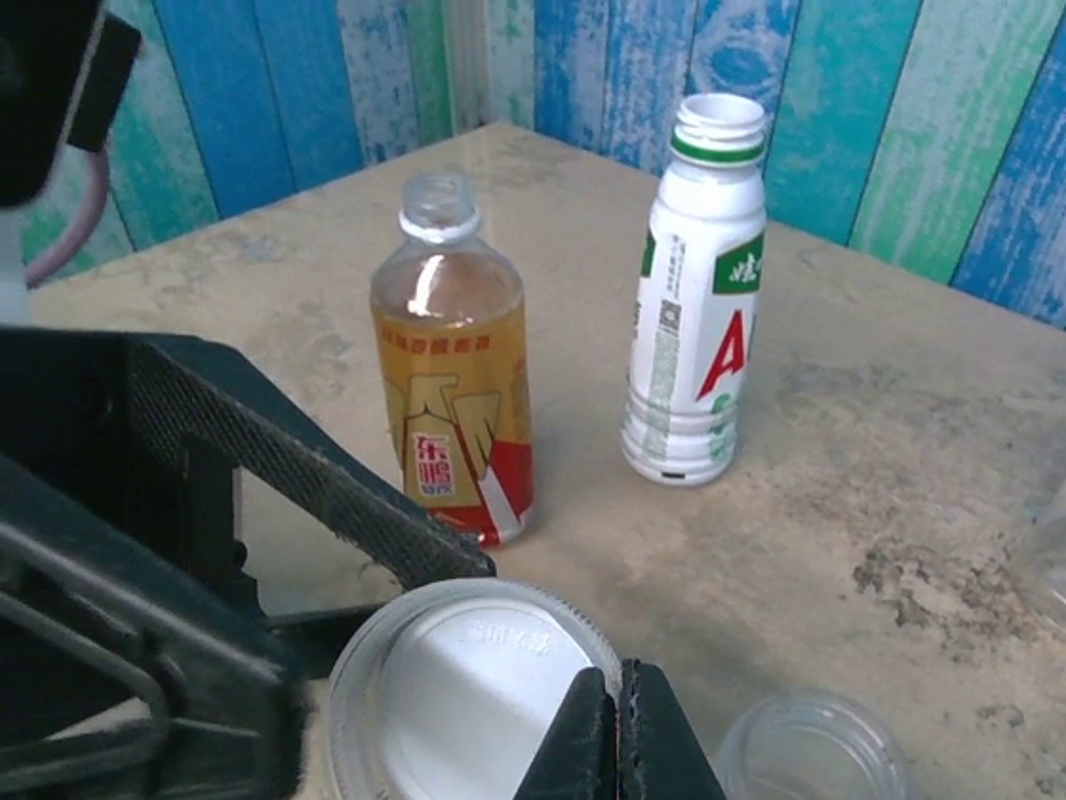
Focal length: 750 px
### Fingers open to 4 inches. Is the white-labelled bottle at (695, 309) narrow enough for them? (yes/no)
yes

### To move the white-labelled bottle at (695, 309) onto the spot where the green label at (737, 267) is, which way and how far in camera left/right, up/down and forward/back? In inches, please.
0.7 inches right; 0.7 inches up; 0.3 inches back

